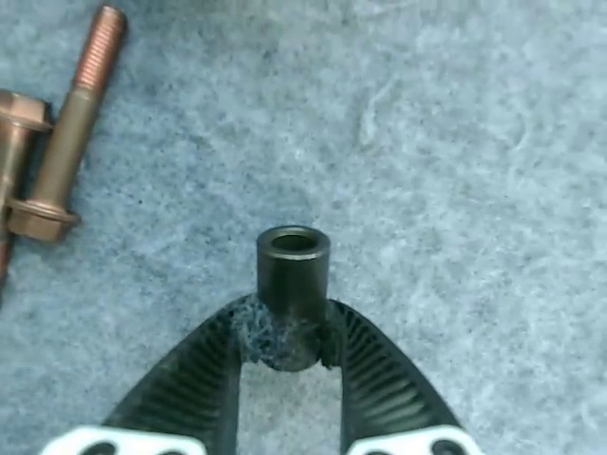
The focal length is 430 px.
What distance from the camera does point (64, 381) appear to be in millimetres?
138

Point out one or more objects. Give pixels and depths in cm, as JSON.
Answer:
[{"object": "sleeve", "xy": [292, 270], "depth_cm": 9.8}]

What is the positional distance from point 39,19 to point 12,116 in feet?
0.123

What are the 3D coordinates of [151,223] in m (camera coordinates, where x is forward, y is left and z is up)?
(0.137, 0.052, 0.001)

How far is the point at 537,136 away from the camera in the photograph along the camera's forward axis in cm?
13.6

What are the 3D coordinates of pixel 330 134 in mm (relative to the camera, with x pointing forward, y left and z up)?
(136, -5, 30)

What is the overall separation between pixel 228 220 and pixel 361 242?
4.3 cm

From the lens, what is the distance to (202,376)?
3.59 inches

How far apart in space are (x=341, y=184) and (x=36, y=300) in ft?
0.344

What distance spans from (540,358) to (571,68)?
0.093m

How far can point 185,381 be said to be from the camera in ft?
0.292

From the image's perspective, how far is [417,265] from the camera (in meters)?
0.137

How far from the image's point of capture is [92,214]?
137mm

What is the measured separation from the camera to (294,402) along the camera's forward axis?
13.7cm

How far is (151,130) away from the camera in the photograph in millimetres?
137
